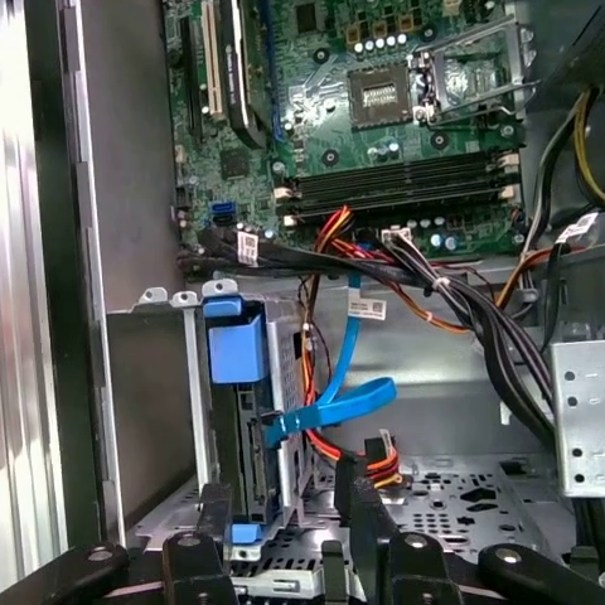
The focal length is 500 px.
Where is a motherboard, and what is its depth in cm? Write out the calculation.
Position in the image: (377, 107)
Edge pixels: (174, 129), (522, 129)
Size in pixels = 522 - 174 = 348 px
Real size ~ 24.9 cm
Distance from the camera = focal length * real size / size in pixels = 500 * 24.9 / 348 = 35.8 cm
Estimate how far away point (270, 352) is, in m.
0.24
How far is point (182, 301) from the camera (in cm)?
23.6
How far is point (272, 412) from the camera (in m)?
0.24
